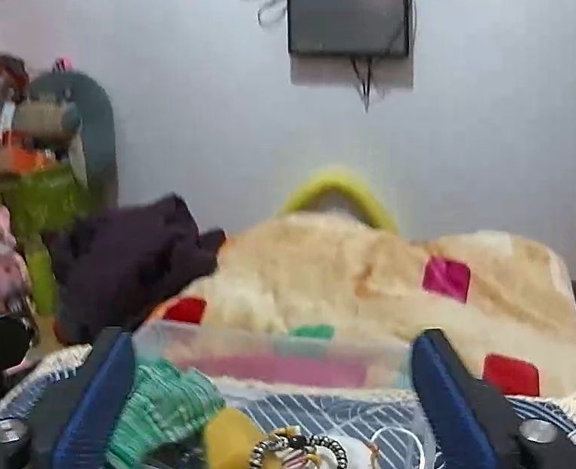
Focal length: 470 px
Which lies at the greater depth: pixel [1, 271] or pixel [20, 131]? pixel [20, 131]
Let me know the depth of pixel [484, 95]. approximately 1394mm
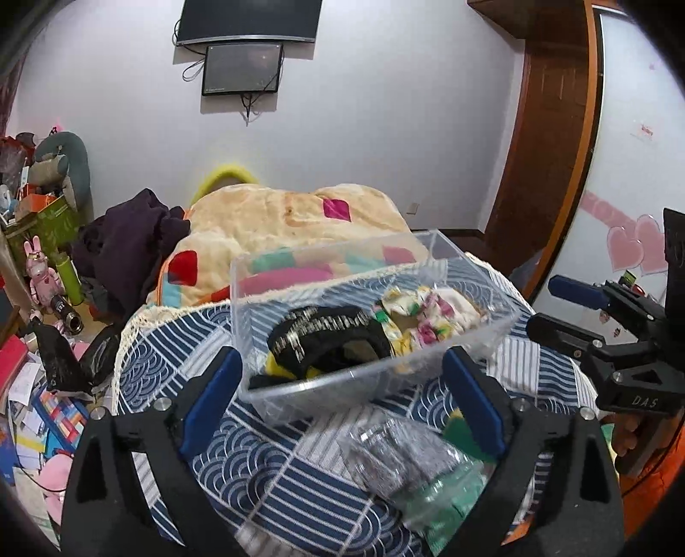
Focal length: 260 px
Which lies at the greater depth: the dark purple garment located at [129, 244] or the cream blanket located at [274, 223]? the cream blanket
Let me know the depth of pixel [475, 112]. approximately 1562mm
